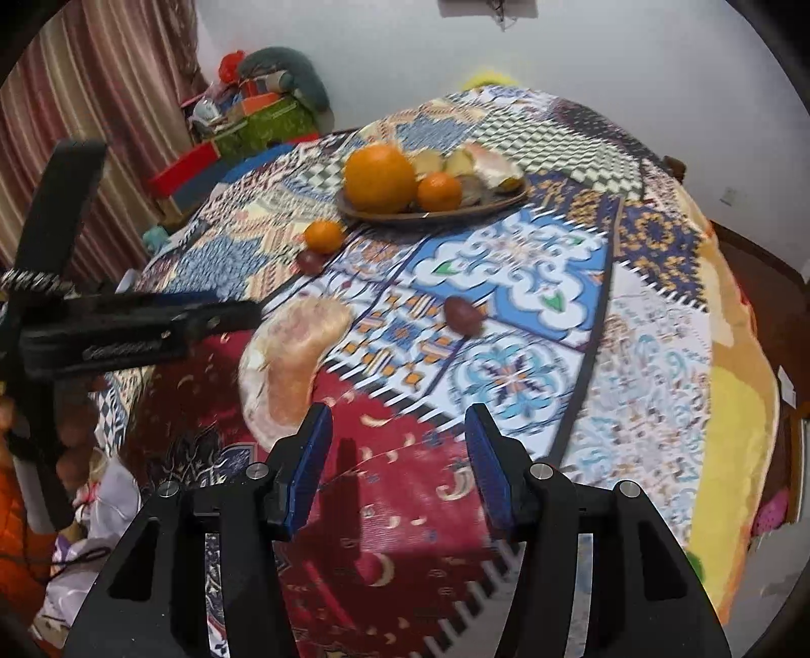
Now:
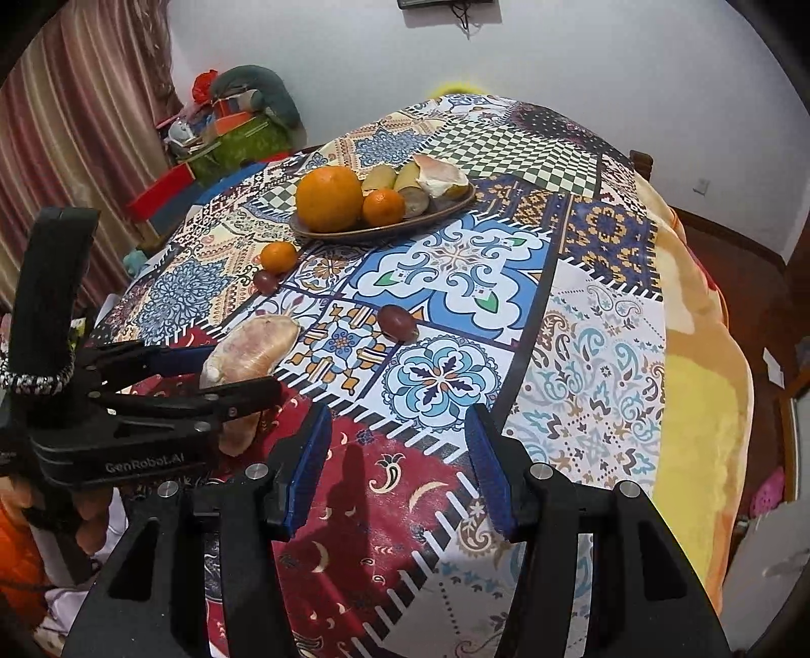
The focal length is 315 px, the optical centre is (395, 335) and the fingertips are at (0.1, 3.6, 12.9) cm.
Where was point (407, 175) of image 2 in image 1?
[459, 163]
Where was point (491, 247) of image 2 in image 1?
[551, 244]
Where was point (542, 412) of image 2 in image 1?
[607, 417]
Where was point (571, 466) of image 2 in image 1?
[631, 472]
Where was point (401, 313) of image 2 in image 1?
[465, 305]
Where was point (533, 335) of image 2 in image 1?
[597, 338]
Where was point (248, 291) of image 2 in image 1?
[289, 272]
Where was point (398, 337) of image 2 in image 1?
[464, 330]
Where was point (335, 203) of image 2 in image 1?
[388, 184]
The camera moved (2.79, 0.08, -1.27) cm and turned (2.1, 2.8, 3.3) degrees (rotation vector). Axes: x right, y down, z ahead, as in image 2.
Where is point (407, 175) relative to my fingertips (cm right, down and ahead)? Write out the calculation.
Match in image 1: (459, 163)
Lens distortion: too large to triangulate
Depth by eye: about 28.8 cm
Right of the camera: about 1.2 cm
Down from the camera: about -16.1 cm
Offset = (right, down, depth) - fingertips = (1.2, -16.1, 28.8) - (0.1, 3.6, 12.9) = (1.1, -19.7, 15.9) cm
Between the fingers? no
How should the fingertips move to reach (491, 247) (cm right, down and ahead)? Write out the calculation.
Match in image 1: (551, 244)
Lens distortion: too large to triangulate
Depth by eye: about 22.4 cm
Right of the camera: about 7.3 cm
Down from the camera: about -6.7 cm
Offset = (right, down, depth) - fingertips = (7.3, -6.7, 22.4) - (0.1, 3.6, 12.9) = (7.2, -10.3, 9.5) cm
Between the fingers? no
